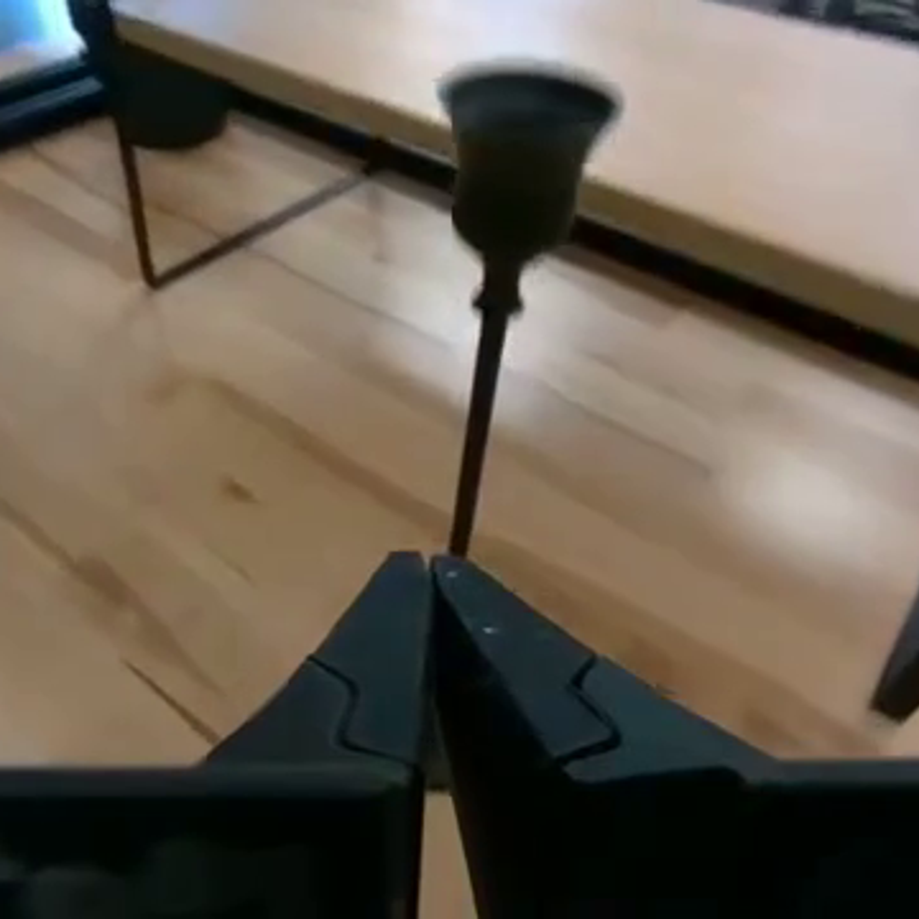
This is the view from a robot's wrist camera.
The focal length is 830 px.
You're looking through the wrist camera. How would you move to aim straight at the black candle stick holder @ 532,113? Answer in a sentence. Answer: Go 0.7 inches to the right and 2.4 inches up.
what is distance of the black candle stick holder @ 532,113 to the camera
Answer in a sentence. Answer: The depth is 5.7 inches.
